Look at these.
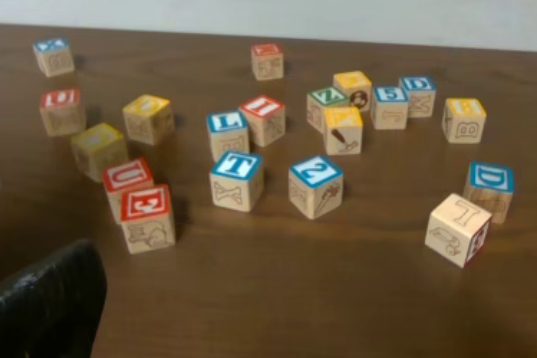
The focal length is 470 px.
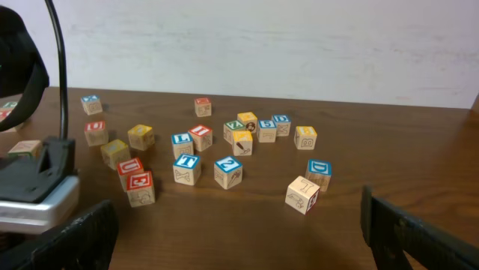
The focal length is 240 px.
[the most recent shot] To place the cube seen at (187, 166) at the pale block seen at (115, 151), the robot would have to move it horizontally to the left in the image.
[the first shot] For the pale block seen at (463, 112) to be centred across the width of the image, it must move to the left.
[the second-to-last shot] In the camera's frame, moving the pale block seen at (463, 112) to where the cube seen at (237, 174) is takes 18.4 centimeters to the left, 4.4 centimeters down and 8.6 centimeters back.
